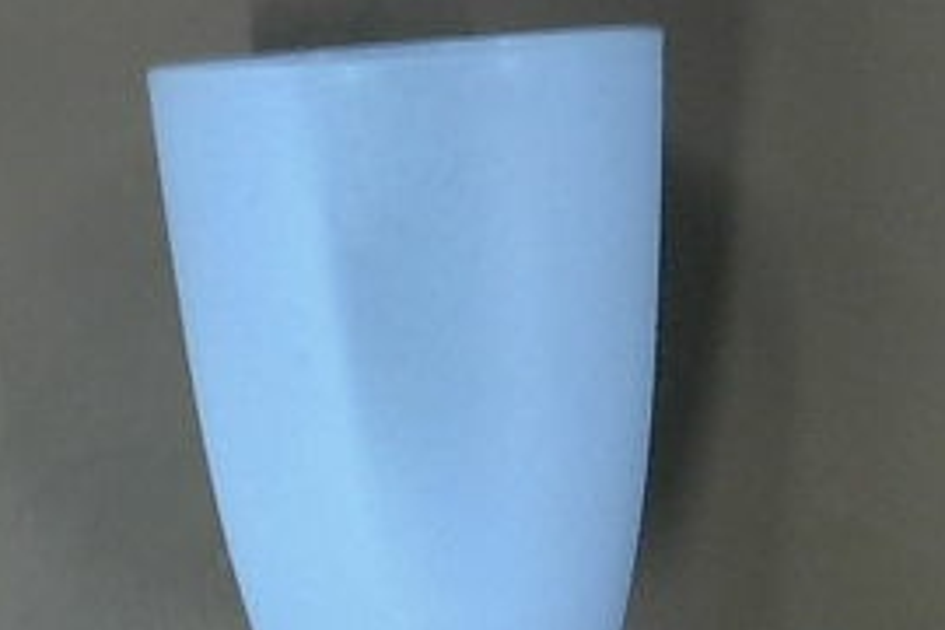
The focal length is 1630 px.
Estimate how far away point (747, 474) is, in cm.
29.6
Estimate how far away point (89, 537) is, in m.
0.293
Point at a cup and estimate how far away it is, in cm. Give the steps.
Pixel: (418, 222)
Edge pixels: (201, 425), (648, 387)
Span in the image = √((648 - 201)² + (425 - 387)²) = 449 px
Real span ≈ 6.7 cm
Depth = focal length · real span / span in the image = 1630 · 6.7 / 449 = 24.3 cm
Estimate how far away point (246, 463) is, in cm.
24.1
